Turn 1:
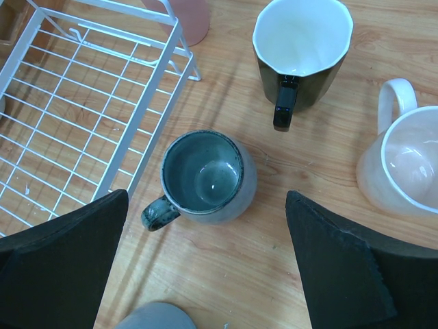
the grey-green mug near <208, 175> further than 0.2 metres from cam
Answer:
Yes
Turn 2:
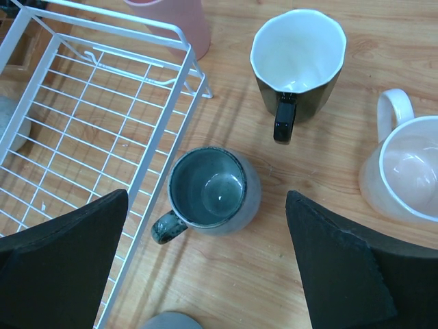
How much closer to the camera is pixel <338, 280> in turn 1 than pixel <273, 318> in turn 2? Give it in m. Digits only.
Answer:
0.208
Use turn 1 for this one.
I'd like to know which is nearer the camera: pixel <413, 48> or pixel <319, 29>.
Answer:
pixel <319, 29>
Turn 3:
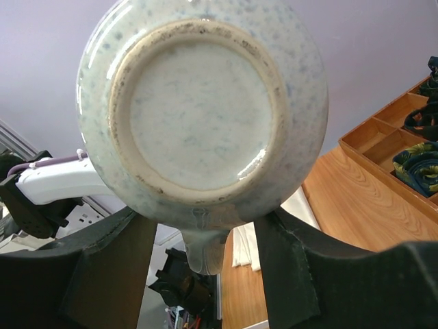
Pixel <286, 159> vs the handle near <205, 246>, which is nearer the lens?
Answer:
pixel <286, 159>
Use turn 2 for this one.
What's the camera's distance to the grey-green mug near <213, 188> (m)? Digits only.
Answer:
0.339
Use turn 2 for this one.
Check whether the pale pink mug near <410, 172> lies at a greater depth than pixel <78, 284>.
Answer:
Yes
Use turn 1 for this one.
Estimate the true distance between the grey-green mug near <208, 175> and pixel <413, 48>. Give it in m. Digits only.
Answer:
0.290
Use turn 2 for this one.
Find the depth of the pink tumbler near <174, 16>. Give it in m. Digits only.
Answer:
0.297
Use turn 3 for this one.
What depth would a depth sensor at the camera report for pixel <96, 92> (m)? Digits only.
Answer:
0.079
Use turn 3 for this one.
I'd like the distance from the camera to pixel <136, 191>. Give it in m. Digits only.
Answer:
0.088
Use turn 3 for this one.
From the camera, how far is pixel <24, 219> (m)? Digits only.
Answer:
0.425
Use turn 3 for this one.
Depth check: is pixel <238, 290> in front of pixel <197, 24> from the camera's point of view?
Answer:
No
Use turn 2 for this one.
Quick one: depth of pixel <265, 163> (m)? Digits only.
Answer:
0.336
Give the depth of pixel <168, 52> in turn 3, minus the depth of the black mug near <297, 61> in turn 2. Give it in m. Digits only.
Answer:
-0.231
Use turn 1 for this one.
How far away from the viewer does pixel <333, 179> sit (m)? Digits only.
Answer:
0.303
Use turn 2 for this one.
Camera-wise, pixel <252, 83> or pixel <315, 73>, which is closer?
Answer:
pixel <315, 73>
